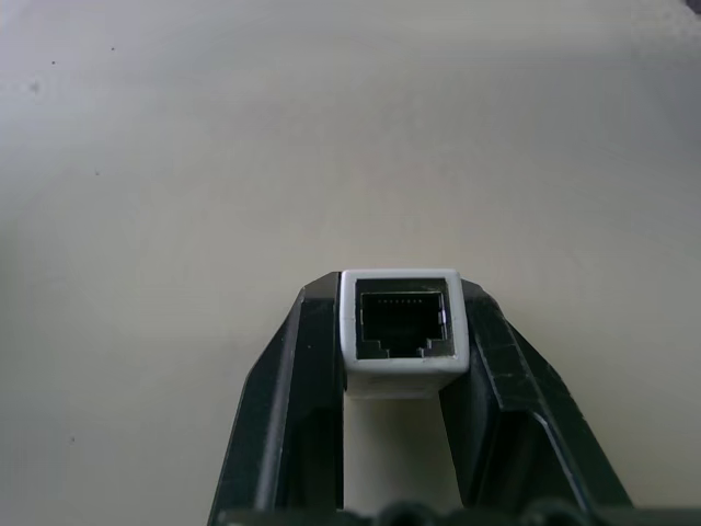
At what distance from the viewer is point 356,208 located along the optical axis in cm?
12.5

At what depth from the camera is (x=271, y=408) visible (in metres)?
0.061

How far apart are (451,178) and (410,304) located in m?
0.067

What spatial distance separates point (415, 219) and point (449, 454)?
0.214ft

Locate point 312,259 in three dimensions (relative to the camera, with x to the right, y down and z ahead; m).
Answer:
(-0.010, -0.002, 0.115)

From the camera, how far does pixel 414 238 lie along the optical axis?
119 millimetres

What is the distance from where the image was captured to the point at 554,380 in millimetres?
64

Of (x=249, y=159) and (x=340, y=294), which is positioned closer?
(x=340, y=294)

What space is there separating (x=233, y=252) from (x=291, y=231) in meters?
0.017

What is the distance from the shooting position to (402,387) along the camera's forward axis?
0.079 metres

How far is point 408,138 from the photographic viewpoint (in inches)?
5.63

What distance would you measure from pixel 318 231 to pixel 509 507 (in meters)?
0.079

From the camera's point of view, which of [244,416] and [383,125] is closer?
[244,416]

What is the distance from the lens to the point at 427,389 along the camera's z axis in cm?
8.1

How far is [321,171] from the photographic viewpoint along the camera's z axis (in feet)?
0.440

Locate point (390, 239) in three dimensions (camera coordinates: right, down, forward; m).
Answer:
(0.011, -0.007, 0.119)

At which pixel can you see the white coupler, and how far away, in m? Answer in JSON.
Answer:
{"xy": [404, 330], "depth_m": 0.080}
